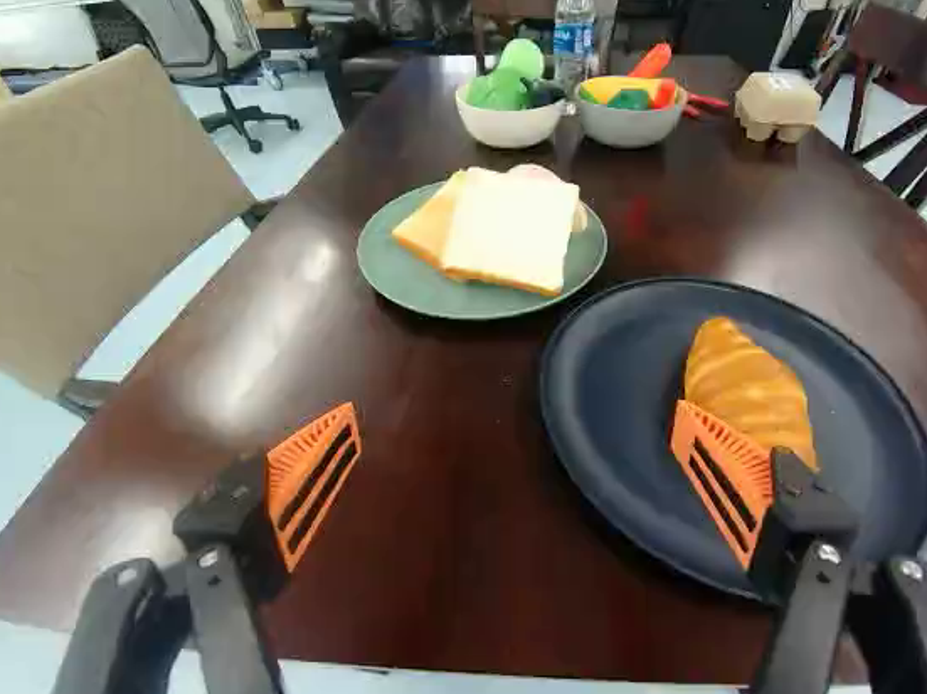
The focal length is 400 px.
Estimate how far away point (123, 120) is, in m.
0.509
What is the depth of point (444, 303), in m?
0.365
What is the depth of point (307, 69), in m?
3.696
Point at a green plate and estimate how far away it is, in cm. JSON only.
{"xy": [391, 278], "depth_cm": 38.9}
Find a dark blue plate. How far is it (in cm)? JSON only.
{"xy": [626, 496], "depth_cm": 23.7}
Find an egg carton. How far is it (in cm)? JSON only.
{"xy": [778, 105], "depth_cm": 59.4}
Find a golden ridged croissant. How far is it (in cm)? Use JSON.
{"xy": [749, 392], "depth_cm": 24.6}
